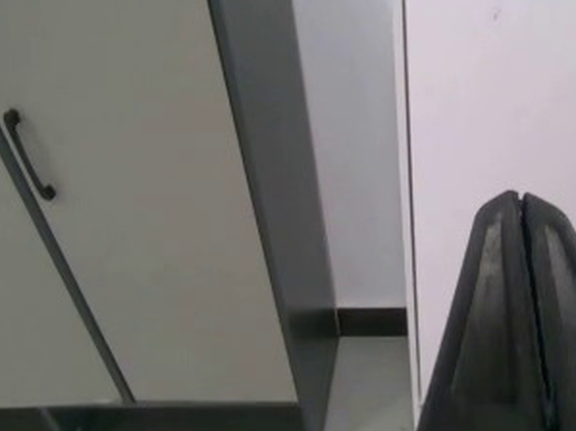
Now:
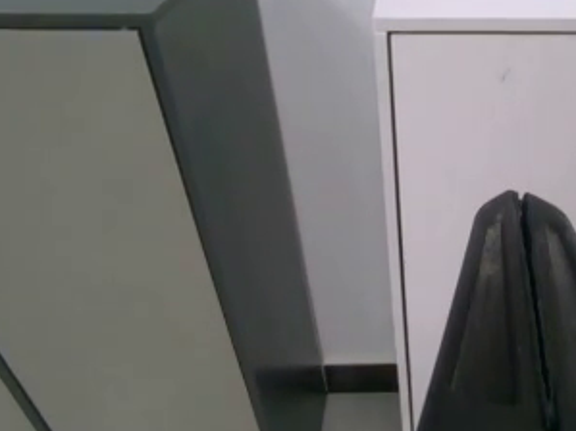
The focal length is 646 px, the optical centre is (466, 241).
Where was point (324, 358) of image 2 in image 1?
[338, 304]
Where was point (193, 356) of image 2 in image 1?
[231, 269]
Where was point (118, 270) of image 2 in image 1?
[172, 186]
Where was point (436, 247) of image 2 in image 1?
[439, 168]
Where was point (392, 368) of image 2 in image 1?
[402, 312]
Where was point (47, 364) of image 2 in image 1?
[106, 274]
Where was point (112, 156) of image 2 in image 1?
[174, 83]
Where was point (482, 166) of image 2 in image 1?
[478, 95]
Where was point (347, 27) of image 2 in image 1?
out of view
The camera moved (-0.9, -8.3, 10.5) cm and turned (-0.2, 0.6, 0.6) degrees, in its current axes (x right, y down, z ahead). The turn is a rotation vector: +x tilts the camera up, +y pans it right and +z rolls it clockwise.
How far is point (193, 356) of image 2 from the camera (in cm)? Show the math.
Match in image 1: (231, 269)
Lens distortion: small
With the camera's turn undone = (231, 269) rotated by (0.2, -0.6, -0.6) degrees = (224, 269)
Shift in y = 269 - 356 = -87 px
Pixels from centre = 269 - 241 = 28 px
Depth = (focal length * move down - pixels from centre * move ahead) / shift = (646 * (-8.3) - 28 * 10.5) / (-87) = (-5361.8 - 294) / (-87) = -5655.8 / (-87) = 65.0 cm
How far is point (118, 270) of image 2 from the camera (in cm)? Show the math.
Match in image 1: (172, 186)
Lens distortion: small
With the camera's turn undone = (172, 186) rotated by (0.2, -0.6, -0.6) degrees = (163, 187)
Shift in y = 187 - 270 = -83 px
Pixels from centre = 187 - 241 = -54 px
Depth = (focal length * move down - pixels from centre * move ahead) / shift = (646 * (-8.3) - (-54) * 10.5) / (-83) = (-5361.8 - (-567)) / (-83) = -4794.8 / (-83) = 57.8 cm
